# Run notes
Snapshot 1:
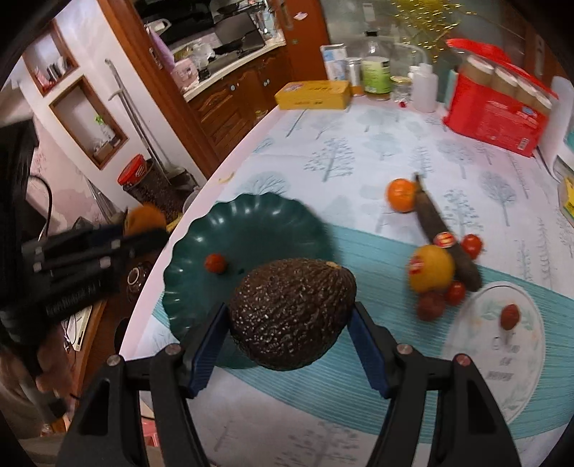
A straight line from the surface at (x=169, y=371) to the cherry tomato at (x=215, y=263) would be 0.219 metres long.
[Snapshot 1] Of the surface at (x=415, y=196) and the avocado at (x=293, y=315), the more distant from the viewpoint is the surface at (x=415, y=196).
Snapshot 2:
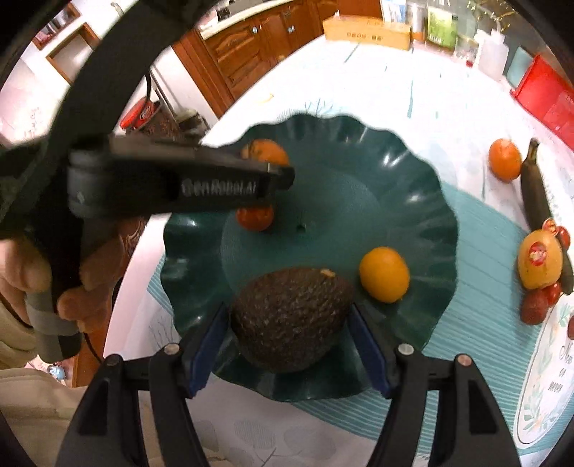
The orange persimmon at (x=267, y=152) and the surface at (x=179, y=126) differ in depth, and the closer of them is the orange persimmon at (x=267, y=152).
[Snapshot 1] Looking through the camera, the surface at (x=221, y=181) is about 0.402 metres away.
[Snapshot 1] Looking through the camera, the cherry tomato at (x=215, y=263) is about 0.272 metres away.
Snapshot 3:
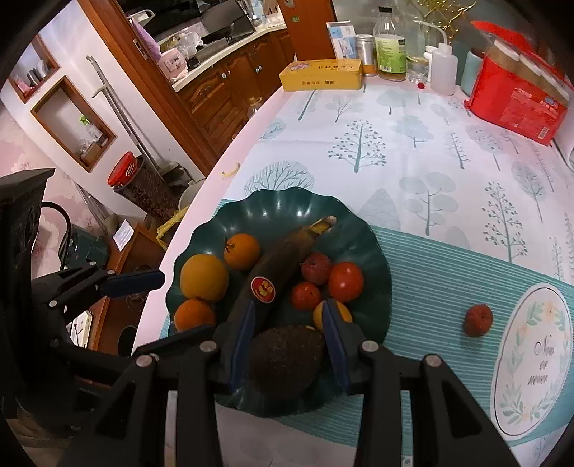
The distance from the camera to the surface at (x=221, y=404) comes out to 0.162 metres.
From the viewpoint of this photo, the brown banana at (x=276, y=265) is 0.194 metres away.
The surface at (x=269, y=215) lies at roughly 0.254 metres from the camera.
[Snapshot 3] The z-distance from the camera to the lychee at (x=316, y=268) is 0.195 metres.
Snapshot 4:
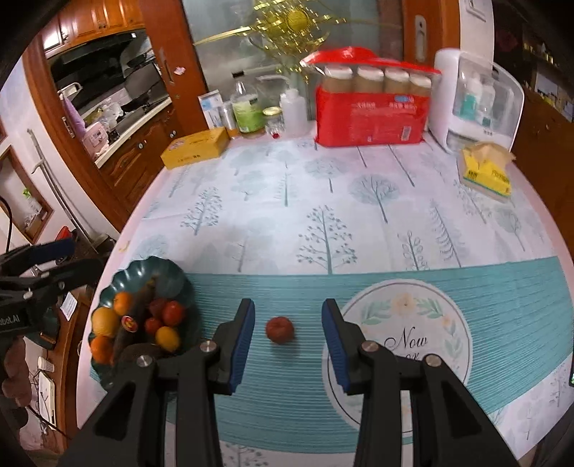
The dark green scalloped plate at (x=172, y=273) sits 0.295 metres from the camera.
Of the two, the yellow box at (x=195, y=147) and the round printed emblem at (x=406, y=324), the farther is the yellow box.
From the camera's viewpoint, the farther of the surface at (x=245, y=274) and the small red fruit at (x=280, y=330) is the surface at (x=245, y=274).
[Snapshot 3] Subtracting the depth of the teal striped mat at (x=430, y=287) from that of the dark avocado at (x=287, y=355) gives -0.037 metres.
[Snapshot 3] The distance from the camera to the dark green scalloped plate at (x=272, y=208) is 0.253 metres.
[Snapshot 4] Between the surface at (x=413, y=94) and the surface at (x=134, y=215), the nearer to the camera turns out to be the surface at (x=413, y=94).
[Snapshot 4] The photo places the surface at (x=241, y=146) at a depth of 0.533 metres.
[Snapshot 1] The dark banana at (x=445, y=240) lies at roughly 0.207 metres from the camera.
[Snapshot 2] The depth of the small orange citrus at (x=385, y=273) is 0.124 metres.
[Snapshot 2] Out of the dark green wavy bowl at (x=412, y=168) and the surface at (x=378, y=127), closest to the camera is the dark green wavy bowl at (x=412, y=168).
